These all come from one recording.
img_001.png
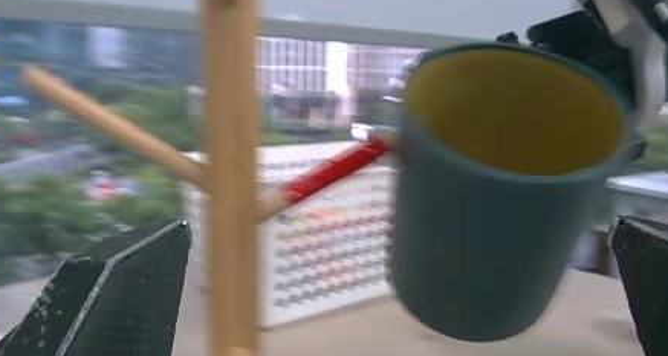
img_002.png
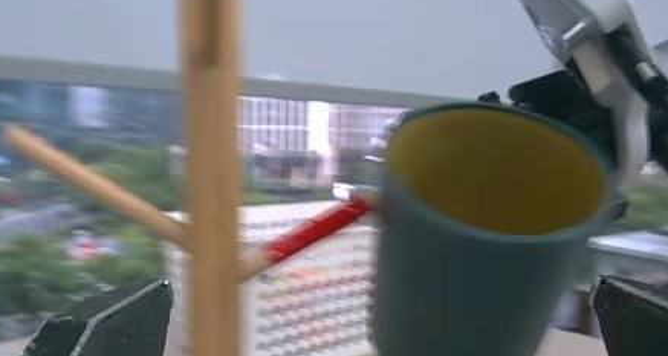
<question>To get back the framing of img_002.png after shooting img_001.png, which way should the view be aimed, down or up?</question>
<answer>up</answer>
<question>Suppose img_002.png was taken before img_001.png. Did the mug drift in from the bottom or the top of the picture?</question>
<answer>the bottom</answer>
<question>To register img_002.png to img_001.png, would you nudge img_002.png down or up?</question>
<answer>up</answer>
